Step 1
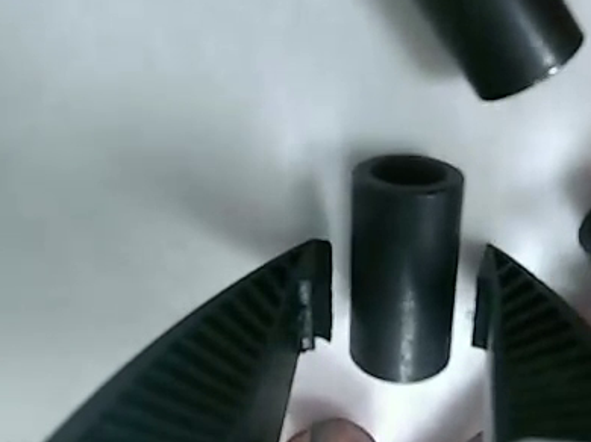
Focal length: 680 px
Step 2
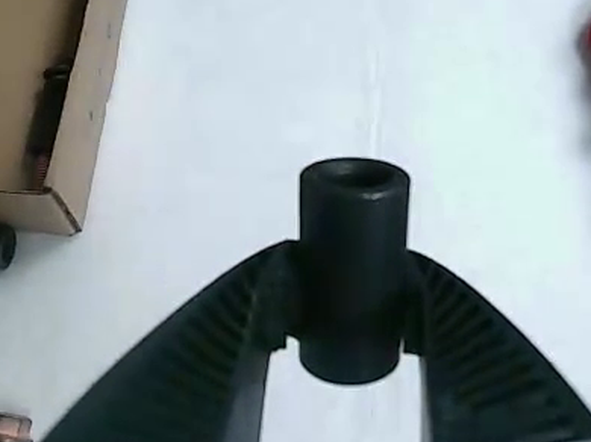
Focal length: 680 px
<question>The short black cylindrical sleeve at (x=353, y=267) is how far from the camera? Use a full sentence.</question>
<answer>In camera coordinates, the short black cylindrical sleeve at (x=353, y=267) has a depth of 125 mm.</answer>
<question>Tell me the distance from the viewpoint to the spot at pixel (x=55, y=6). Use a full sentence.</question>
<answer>The distance from the camera to the spot at pixel (x=55, y=6) is 355 mm.</answer>
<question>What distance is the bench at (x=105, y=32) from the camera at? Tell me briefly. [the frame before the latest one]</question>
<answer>The depth of the bench at (x=105, y=32) is 108 mm.</answer>
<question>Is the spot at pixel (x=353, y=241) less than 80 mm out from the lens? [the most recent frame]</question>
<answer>no</answer>
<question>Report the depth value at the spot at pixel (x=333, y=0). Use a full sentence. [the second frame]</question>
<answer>In camera coordinates, the spot at pixel (x=333, y=0) has a depth of 375 mm.</answer>
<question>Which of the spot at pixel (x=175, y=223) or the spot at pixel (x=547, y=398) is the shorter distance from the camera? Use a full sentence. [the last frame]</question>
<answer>Weighing the spot at pixel (x=175, y=223) against the spot at pixel (x=547, y=398) for camera distance, the nearer is the spot at pixel (x=547, y=398).</answer>
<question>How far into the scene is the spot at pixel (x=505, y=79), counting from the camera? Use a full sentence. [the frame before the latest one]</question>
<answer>The spot at pixel (x=505, y=79) has a depth from the camera of 92 mm.</answer>
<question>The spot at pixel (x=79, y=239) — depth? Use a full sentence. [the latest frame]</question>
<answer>From the lens, the spot at pixel (x=79, y=239) is about 314 mm away.</answer>
